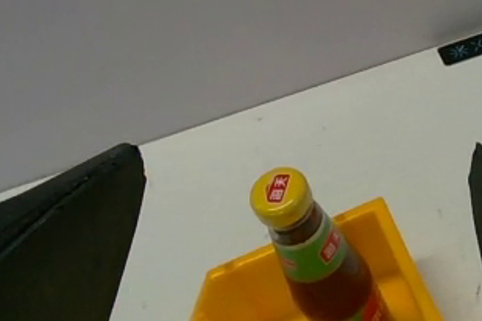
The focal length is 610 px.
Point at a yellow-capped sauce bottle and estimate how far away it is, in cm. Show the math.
Pixel: (333, 285)
Edge pixels: (287, 280), (353, 249)
Apparent size = √((353 − 287)² + (280 − 249)²) = 73 px
Physical size ≈ 4.3 cm
Distance = focal length × physical size / apparent size = 610 × 4.3 / 73 = 35.9 cm
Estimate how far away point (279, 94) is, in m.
0.685
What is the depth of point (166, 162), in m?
0.668
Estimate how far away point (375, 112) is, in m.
0.629
